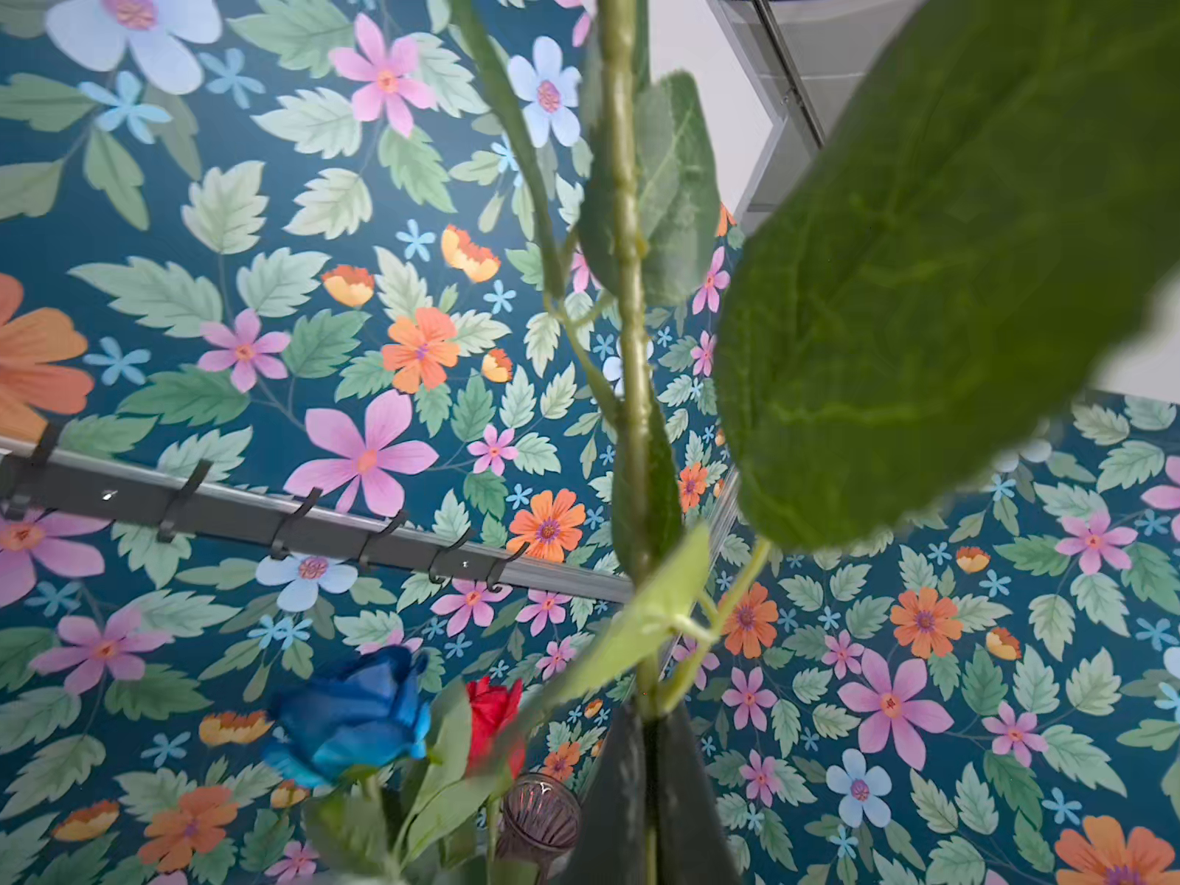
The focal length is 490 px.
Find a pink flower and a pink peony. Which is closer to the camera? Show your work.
Pink flower: pixel (366, 459), depth ≈ 50.4 cm
Pink peony: pixel (877, 698), depth ≈ 70.6 cm
Comparison: 50.4 < 70.6
Closer to the camera: pink flower
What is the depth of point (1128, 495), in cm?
60.7
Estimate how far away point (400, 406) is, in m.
0.508
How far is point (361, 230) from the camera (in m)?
0.436
